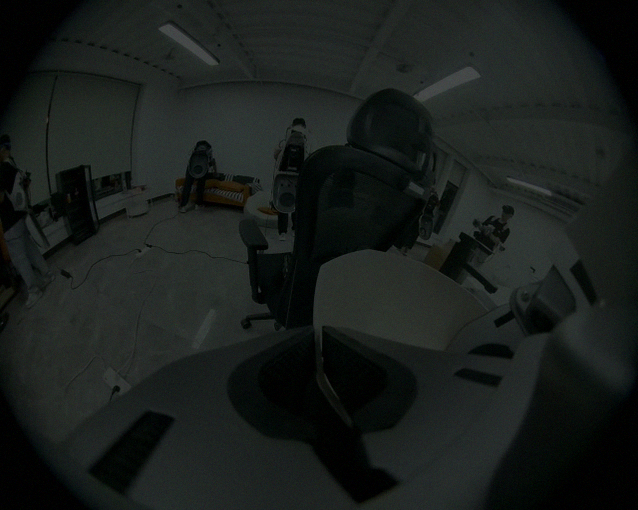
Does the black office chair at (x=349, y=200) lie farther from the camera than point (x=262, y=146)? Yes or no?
no
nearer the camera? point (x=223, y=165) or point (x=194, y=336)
point (x=194, y=336)
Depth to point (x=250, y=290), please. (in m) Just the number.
1.20
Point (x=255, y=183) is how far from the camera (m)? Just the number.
2.83
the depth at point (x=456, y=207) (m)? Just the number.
3.30
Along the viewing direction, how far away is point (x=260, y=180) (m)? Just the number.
3.00
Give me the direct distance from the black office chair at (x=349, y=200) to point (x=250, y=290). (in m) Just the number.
1.18
